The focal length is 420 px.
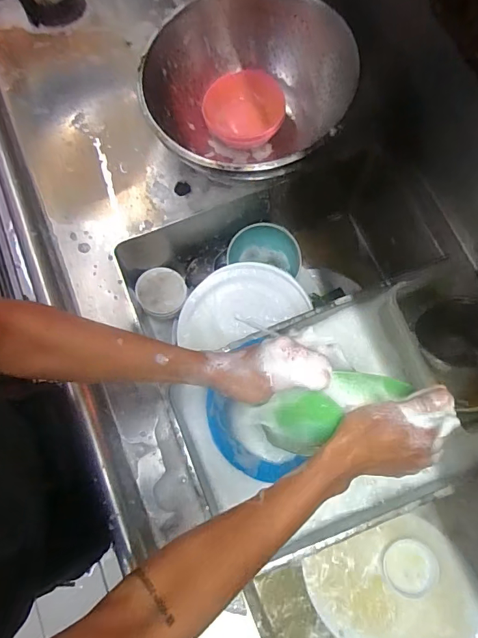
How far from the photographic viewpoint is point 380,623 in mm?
721

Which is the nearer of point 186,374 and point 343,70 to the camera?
point 186,374

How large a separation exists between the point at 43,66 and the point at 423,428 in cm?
93.3

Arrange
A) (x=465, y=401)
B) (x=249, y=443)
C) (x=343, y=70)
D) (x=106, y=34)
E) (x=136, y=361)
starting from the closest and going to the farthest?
(x=136, y=361) < (x=465, y=401) < (x=249, y=443) < (x=343, y=70) < (x=106, y=34)

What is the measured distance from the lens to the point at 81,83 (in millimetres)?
844

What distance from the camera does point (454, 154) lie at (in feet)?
2.450

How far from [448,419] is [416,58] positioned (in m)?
0.731

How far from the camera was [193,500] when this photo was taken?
0.592 m

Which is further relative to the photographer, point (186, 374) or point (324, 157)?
point (324, 157)

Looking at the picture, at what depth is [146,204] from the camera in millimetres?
757

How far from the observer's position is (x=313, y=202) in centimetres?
84.2

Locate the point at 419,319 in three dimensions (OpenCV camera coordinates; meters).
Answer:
(0.280, 0.003, 0.660)

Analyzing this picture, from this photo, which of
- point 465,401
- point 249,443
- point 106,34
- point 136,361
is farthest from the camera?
point 106,34

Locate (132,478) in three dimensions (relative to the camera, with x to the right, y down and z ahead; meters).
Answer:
(-0.157, 0.236, 0.608)

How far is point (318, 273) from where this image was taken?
0.922 m

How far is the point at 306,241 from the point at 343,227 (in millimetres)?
91

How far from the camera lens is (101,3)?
0.898m

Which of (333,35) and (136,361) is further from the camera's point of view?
(333,35)

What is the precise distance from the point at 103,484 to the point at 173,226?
0.436m

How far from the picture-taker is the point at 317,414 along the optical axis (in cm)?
45.0

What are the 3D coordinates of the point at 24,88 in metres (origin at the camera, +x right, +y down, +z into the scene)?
(-0.408, -0.435, 0.838)

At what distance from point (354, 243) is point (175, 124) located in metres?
0.441

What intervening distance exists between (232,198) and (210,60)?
0.240m
